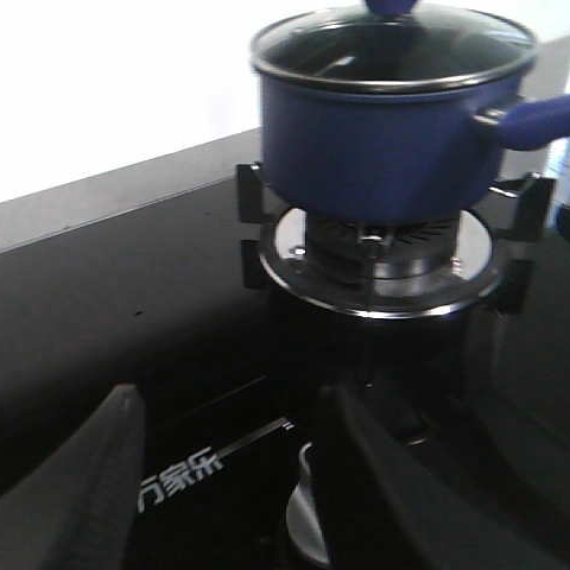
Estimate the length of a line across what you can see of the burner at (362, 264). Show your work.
Physical span ≈ 16.4 cm
Edges: (261, 262), (504, 267)
Span in the image = √((504 − 261)² + (267 − 262)²) = 243 px
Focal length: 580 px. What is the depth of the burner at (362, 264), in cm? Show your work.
Distance = focal length × physical span ÷ span in the image = 580 × 16.4 ÷ 243 = 39.1 cm
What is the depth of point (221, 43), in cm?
58.9
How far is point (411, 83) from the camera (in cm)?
29.6
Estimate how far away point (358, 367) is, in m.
0.342
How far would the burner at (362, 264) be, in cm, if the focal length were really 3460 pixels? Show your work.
Distance = focal length × physical span ÷ span in the image = 3460 × 16.4 ÷ 243 = 233.5 cm
